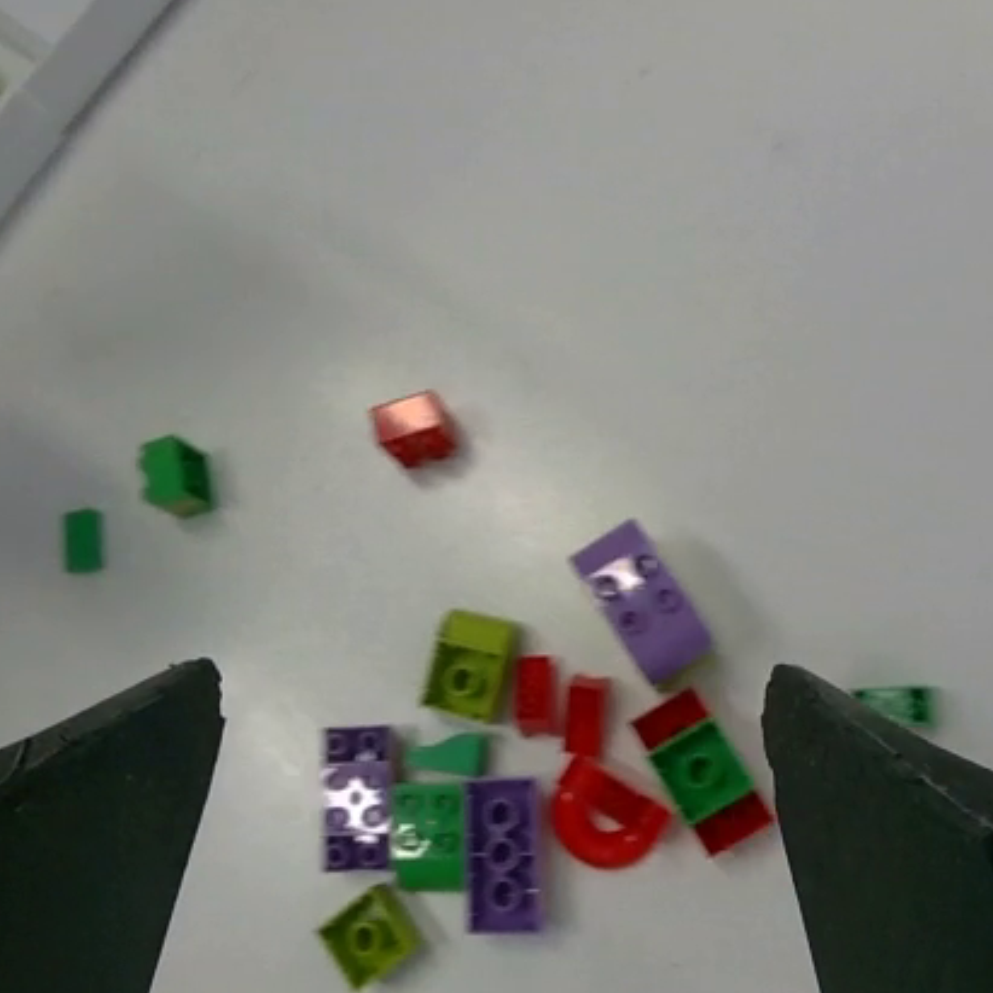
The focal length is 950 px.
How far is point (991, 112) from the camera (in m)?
0.439
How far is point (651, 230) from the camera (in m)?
0.462
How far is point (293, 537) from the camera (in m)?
0.468
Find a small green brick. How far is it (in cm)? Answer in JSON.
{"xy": [370, 936], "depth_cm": 40.6}
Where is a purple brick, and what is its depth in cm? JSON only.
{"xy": [639, 595], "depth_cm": 37.0}
